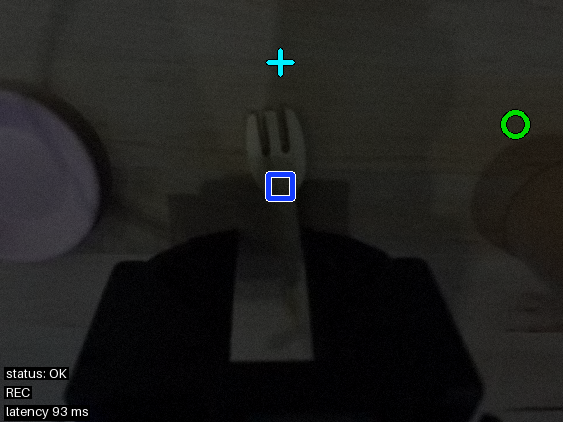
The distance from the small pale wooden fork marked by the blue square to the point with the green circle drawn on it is 106 mm.
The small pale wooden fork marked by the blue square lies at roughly 188 mm from the camera.
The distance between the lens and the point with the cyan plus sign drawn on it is 174 mm.
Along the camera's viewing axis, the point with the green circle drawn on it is 191 mm out.
